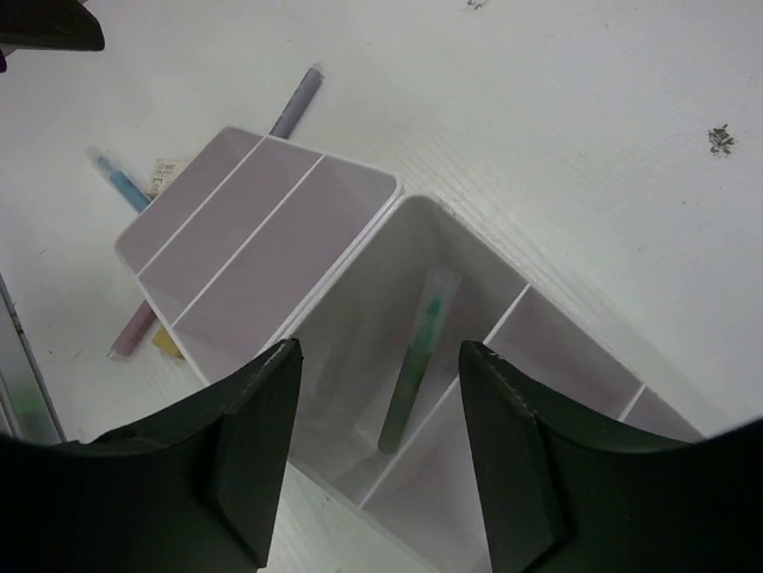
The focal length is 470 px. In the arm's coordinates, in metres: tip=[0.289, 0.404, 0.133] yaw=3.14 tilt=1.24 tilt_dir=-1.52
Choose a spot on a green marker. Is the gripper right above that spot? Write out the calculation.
Green marker: pixel (441, 285)
Where the gripper would land: (418, 402)
Gap right in the image ~ 0.020 m
Gap up in the image ~ 0.033 m
Image right, in the arm's axes = (cos(yaw), sin(yaw)) = (cos(3.14), sin(3.14)) = (-1.000, 0.002)
Image up, in the arm's axes = (-sin(yaw), cos(yaw)) = (-0.002, -1.000)
Move = gap right * image right + gap up * image up = 0.020 * (-1.000, 0.002) + 0.033 * (-0.002, -1.000) = (-0.020, -0.033) m
Goal = tip + move = (0.289, 0.404) + (-0.020, -0.033) = (0.269, 0.371) m
Distance to move = sqrt((-0.020)**2 + (-0.033)**2) = 0.039 m
Lined up (within 0.02 m)? 0.039 >= 0.02, so no
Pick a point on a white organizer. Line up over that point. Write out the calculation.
White organizer: pixel (277, 239)
Where the gripper would land: (418, 402)
Gap right in the image ~ -0.045 m
Gap up in the image ~ 0.052 m
Image right, in the arm's axes = (cos(yaw), sin(yaw)) = (cos(3.14), sin(3.14)) = (-1.000, 0.002)
Image up, in the arm's axes = (-sin(yaw), cos(yaw)) = (-0.002, -1.000)
Move = gap right * image right + gap up * image up = -0.045 * (-1.000, 0.002) + 0.052 * (-0.002, -1.000) = (0.045, -0.052) m
Goal = tip + move = (0.289, 0.404) + (0.045, -0.052) = (0.334, 0.352) m
Distance to move = sqrt(0.045**2 + (-0.052)**2) = 0.069 m
Lined up before moving (within 0.02 m)? 0.069 >= 0.02, so no
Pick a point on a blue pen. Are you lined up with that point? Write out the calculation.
Blue pen: pixel (104, 164)
Where the gripper would land: (418, 402)
Gap right in the image ~ -0.241 m
Gap up in the image ~ 0.188 m
Image right, in the arm's axes = (cos(yaw), sin(yaw)) = (cos(3.14), sin(3.14)) = (-1.000, 0.002)
Image up, in the arm's axes = (-sin(yaw), cos(yaw)) = (-0.002, -1.000)
Move = gap right * image right + gap up * image up = -0.241 * (-1.000, 0.002) + 0.188 * (-0.002, -1.000) = (0.241, -0.188) m
Goal = tip + move = (0.289, 0.404) + (0.241, -0.188) = (0.530, 0.216) m
Distance to move = sqrt(0.241**2 + (-0.188)**2) = 0.306 m
Lined up (within 0.02 m)? 0.306 >= 0.02, so no
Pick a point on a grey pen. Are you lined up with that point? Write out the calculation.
Grey pen: pixel (311, 82)
Where the gripper would land: (418, 402)
Gap right in the image ~ -0.070 m
Gap up in the image ~ 0.233 m
Image right, in the arm's axes = (cos(yaw), sin(yaw)) = (cos(3.14), sin(3.14)) = (-1.000, 0.002)
Image up, in the arm's axes = (-sin(yaw), cos(yaw)) = (-0.002, -1.000)
Move = gap right * image right + gap up * image up = -0.070 * (-1.000, 0.002) + 0.233 * (-0.002, -1.000) = (0.070, -0.233) m
Goal = tip + move = (0.289, 0.404) + (0.070, -0.233) = (0.359, 0.171) m
Distance to move = sqrt(0.070**2 + (-0.233)**2) = 0.243 m
Lined up (within 0.02 m)? 0.243 >= 0.02, so no
